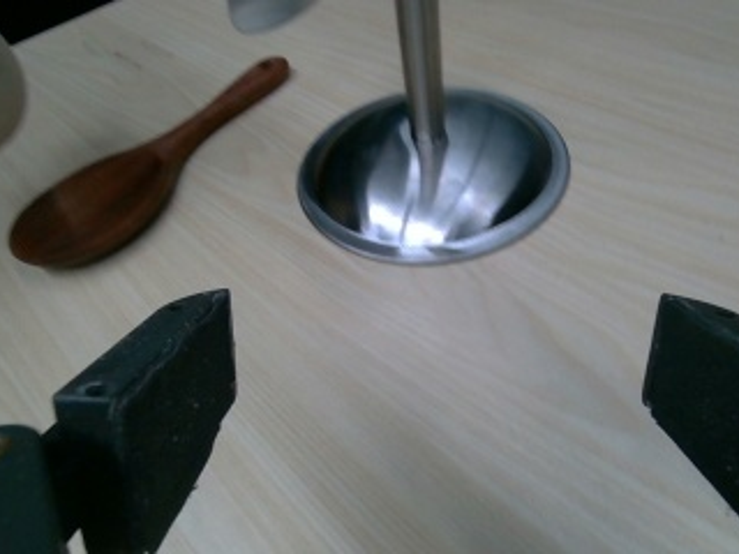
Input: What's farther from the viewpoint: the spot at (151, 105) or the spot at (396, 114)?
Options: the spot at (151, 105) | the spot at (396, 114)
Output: the spot at (151, 105)
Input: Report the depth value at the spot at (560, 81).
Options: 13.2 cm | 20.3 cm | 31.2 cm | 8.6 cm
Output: 31.2 cm
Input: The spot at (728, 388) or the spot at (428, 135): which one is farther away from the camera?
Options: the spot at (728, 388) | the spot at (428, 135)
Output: the spot at (428, 135)
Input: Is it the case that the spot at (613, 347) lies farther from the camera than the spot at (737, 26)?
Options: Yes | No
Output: No
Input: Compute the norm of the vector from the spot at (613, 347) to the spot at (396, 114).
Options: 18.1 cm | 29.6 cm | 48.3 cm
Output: 18.1 cm
